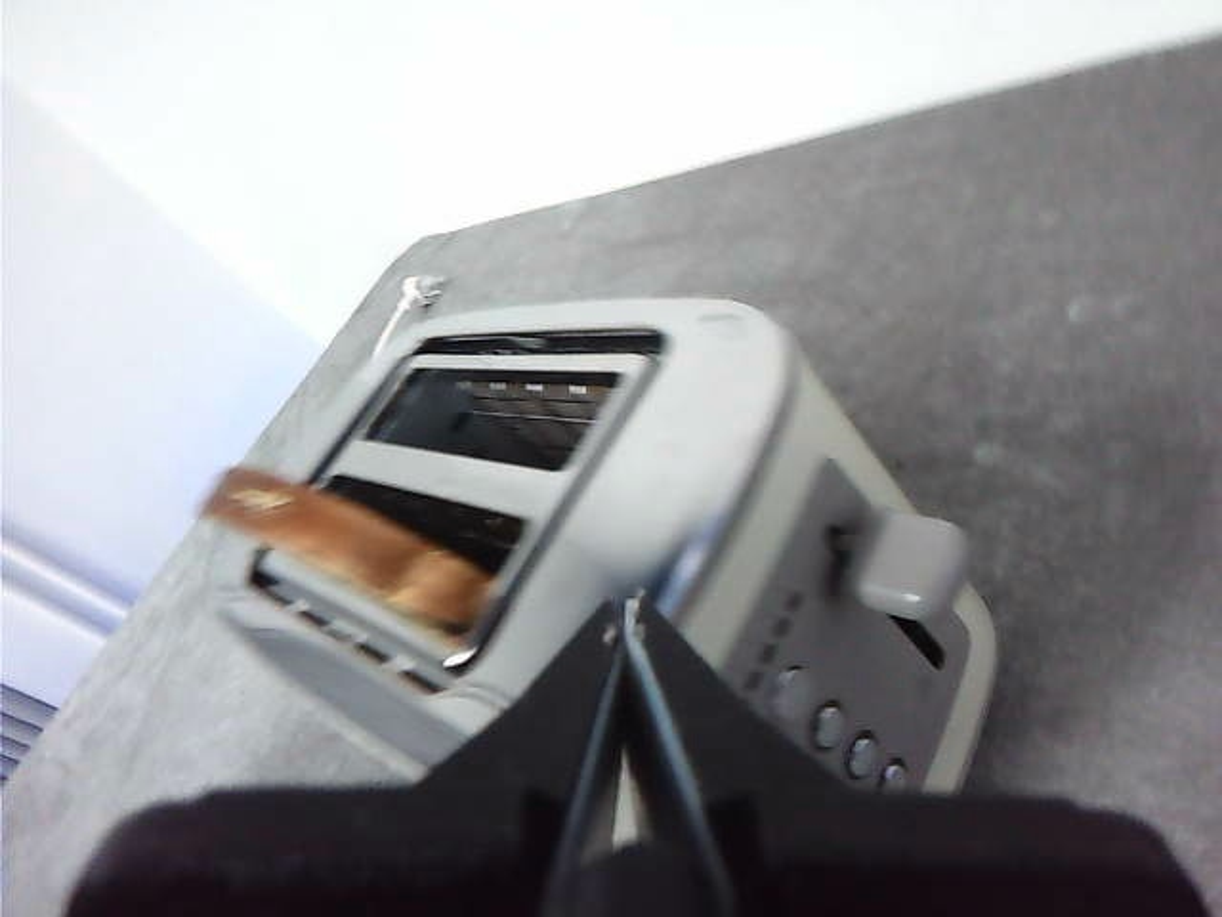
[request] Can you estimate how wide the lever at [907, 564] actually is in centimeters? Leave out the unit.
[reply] 2.7
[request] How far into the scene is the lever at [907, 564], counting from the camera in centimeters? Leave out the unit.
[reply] 21.1
